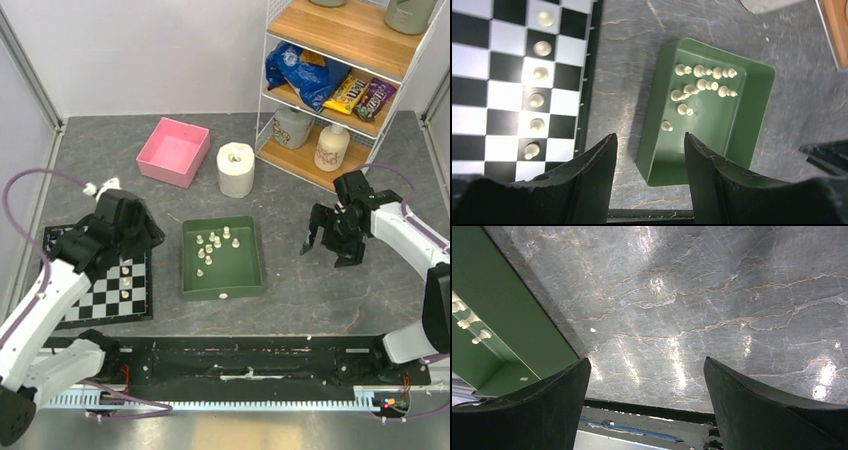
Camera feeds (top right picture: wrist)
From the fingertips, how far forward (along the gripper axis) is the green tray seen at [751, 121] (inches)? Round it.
Approximately 5 in.
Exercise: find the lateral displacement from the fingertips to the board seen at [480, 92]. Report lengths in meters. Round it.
For the board seen at [480, 92]: 0.19 m to the left.
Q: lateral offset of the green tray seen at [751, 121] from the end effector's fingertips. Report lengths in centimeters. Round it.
It's 17 cm to the right.
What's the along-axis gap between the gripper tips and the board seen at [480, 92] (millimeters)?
About 74 mm.
